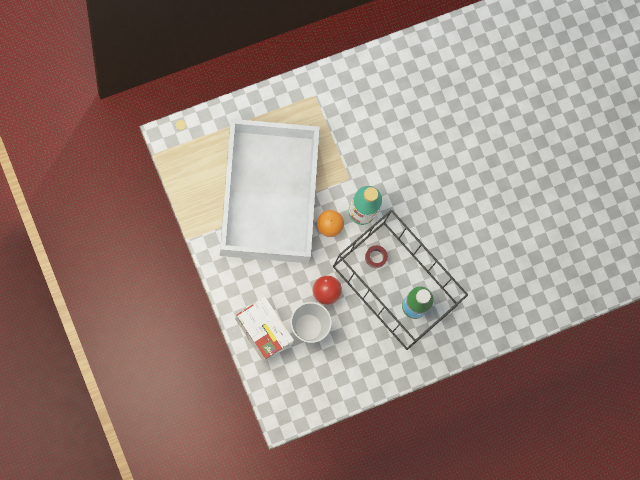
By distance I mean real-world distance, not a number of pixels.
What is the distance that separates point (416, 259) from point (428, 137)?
0.955 feet

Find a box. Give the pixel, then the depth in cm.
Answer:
(264, 329), 361.9 cm

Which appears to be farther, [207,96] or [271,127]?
[207,96]

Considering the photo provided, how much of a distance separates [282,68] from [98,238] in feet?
2.266

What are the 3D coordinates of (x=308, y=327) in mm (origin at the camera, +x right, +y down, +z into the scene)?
(-26, 196, 3690)

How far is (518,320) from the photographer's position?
3742 millimetres

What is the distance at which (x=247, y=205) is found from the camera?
12.254ft

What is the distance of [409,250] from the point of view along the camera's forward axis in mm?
3746

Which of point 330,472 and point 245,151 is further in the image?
point 330,472

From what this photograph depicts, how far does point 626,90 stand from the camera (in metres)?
3.881

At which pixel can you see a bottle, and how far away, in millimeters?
(365, 205), 3619 millimeters

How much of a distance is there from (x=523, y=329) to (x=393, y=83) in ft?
2.112

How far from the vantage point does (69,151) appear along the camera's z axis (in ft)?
14.539

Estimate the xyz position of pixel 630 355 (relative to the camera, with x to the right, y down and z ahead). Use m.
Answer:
(0.840, 0.313, 4.460)

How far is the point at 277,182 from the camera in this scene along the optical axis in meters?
3.753

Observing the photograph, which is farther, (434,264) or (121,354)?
(121,354)

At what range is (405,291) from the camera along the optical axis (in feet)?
12.243

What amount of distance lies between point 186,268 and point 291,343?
0.814m

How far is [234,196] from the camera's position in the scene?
3737 millimetres
